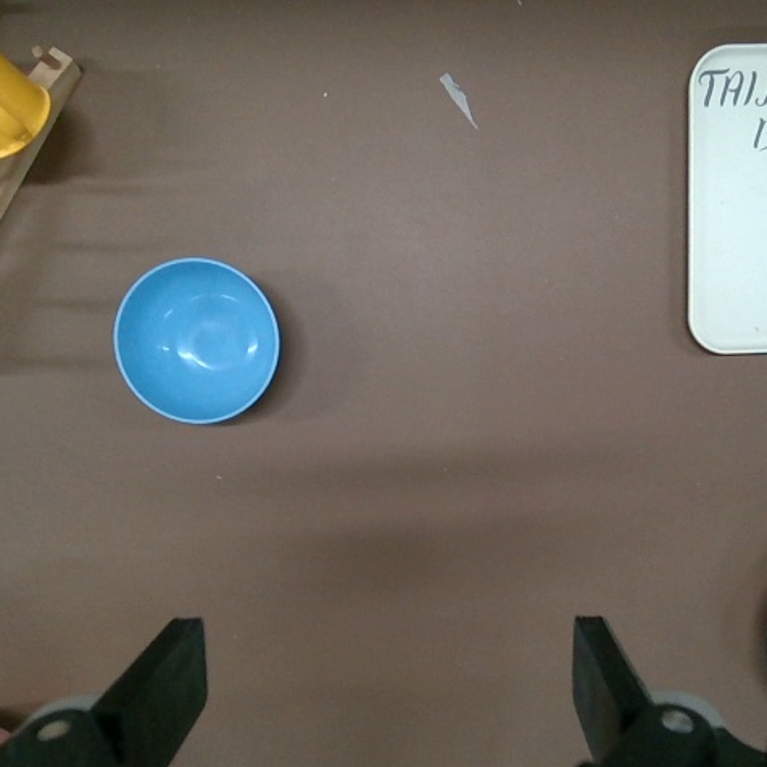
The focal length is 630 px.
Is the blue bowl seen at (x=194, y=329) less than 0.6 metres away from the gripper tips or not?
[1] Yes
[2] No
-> [1] Yes
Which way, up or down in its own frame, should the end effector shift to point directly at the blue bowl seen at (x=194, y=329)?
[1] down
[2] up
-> [2] up
